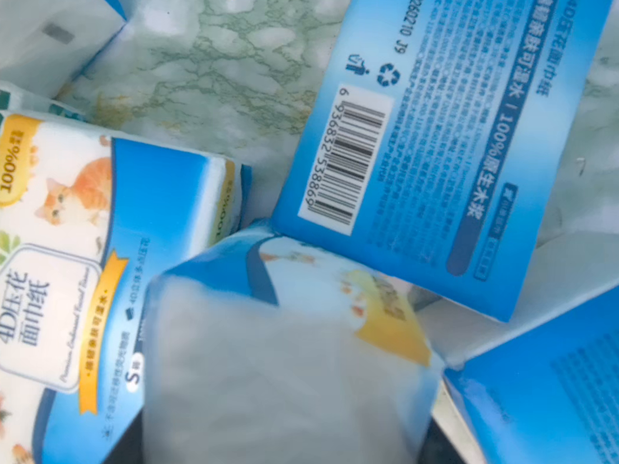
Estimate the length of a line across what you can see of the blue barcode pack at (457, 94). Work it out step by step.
Actual span ~ 8.6 cm
Opposite edges: (332, 52), (569, 133)
Apparent span = sqrt((569 - 332)**2 + (133 - 52)**2) = 250 px
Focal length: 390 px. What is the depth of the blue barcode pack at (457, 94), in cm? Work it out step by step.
Distance = focal length * actual span / apparent span = 390 * 8.6 / 250 = 13.4 cm
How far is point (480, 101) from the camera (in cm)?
13.9
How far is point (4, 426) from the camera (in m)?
0.139
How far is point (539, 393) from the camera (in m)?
0.136
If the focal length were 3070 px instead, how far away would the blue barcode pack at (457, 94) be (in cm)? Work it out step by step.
Distance = focal length * actual span / apparent span = 3070 * 8.6 / 250 = 105.6 cm
